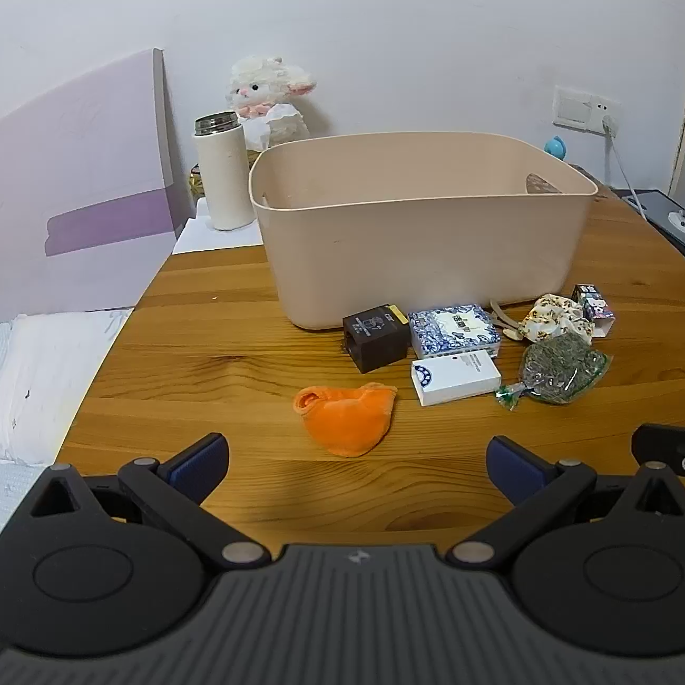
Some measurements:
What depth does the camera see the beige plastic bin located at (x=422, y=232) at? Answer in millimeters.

approx. 264 millimeters

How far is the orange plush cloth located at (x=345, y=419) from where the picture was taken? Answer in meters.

approx. 0.238 meters

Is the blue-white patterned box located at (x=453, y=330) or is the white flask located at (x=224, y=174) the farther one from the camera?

the white flask

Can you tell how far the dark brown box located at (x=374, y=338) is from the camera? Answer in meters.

approx. 0.280 meters

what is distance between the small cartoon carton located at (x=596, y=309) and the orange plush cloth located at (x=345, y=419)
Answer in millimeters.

approx. 247 millimeters

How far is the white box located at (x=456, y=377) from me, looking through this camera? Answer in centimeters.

approx. 27.0 centimeters

